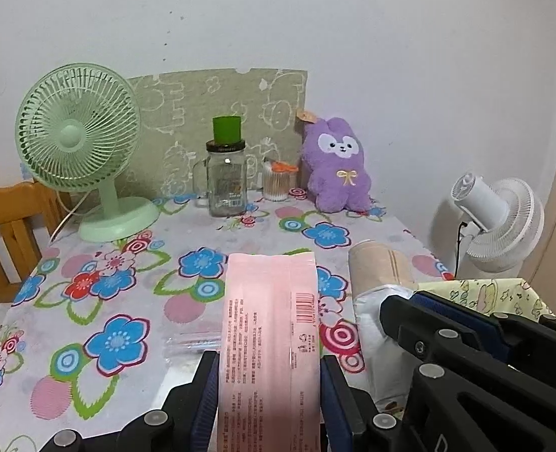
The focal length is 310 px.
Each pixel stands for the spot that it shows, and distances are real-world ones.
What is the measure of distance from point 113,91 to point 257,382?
0.444 meters

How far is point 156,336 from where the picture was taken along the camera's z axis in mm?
313

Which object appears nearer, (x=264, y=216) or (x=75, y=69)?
(x=75, y=69)

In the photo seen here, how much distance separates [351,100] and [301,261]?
64.6cm

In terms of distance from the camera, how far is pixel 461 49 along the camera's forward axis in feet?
2.111

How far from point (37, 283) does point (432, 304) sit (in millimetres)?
530

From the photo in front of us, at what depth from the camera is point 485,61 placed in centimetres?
66.4

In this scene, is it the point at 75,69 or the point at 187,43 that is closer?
the point at 75,69

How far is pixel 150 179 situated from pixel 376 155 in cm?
54.6

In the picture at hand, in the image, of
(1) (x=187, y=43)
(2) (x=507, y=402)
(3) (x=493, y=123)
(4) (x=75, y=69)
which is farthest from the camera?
(3) (x=493, y=123)

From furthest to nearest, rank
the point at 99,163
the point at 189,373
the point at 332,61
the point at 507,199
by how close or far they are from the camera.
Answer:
the point at 507,199 > the point at 332,61 > the point at 99,163 > the point at 189,373

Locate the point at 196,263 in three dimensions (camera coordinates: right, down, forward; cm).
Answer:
(-12.0, 5.3, 44.6)

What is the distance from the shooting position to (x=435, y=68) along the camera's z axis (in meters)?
0.663

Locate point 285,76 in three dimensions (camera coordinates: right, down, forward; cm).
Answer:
(1.8, -32.8, 62.3)

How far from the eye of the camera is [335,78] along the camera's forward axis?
0.643 metres

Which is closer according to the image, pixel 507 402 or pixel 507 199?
pixel 507 402

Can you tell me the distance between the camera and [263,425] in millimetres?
93

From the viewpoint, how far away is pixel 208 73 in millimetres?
586

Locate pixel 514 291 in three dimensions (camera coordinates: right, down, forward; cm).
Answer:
(27.4, 6.1, 27.5)

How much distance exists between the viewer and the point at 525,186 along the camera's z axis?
63.6 centimetres

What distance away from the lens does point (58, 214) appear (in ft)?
1.923

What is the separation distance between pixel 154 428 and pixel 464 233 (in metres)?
0.850
